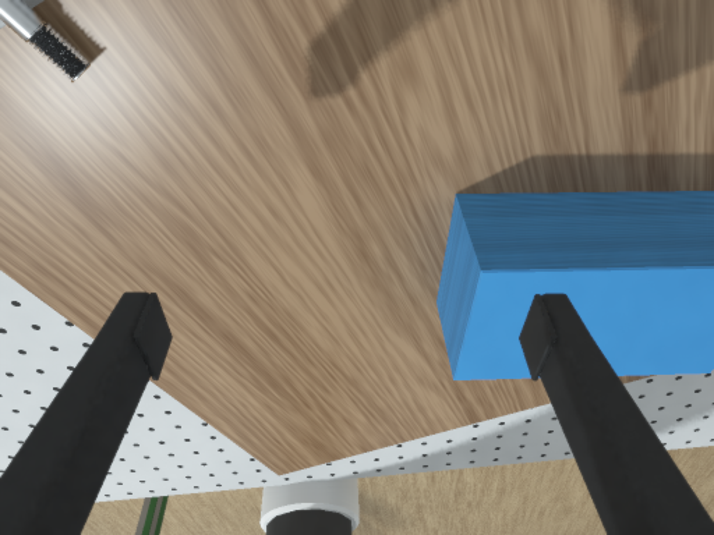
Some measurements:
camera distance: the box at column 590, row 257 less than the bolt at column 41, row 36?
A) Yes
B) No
B)
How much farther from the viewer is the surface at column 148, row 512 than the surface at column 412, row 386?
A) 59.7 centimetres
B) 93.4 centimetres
B)
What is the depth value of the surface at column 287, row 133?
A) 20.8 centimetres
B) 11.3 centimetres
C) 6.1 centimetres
A)
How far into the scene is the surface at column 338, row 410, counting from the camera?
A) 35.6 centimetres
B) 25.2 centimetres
A)
